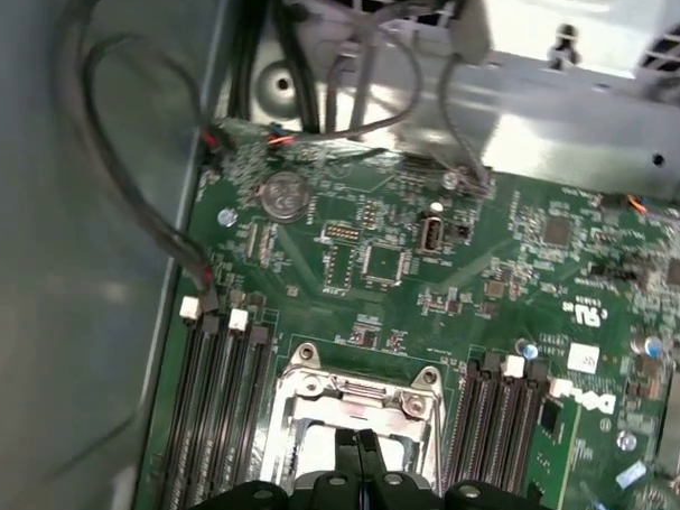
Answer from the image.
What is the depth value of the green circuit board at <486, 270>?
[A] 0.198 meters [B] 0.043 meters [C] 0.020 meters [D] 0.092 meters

A

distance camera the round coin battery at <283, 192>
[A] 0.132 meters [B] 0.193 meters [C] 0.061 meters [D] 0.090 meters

B

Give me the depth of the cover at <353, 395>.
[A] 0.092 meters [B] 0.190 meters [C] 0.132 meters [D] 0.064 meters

B

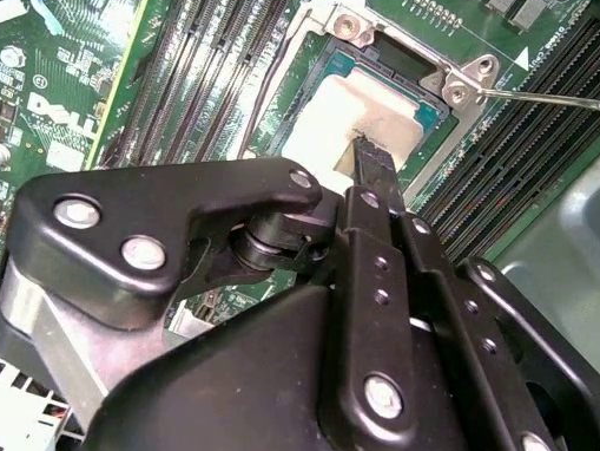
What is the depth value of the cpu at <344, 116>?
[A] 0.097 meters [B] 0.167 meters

B

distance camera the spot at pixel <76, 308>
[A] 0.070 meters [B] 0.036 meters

A

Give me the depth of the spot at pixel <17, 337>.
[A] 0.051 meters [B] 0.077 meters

B

